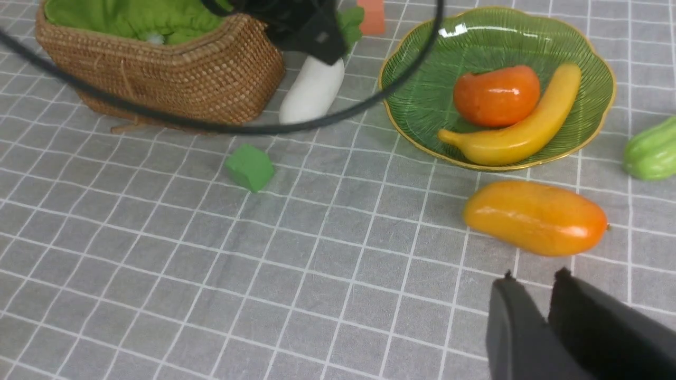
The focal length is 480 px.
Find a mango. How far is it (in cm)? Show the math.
Location: (535, 217)
Edge pixels: (525, 250), (547, 184)
Span in the image = sqrt((547 - 525)^2 + (250 - 184)^2) = 70 px
Real span: about 6.2 cm
Distance from the camera = focal length * real span / span in the image = 480 * 6.2 / 70 = 42.5 cm
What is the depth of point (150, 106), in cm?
56.9
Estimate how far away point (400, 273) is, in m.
0.460
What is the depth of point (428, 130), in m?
0.552
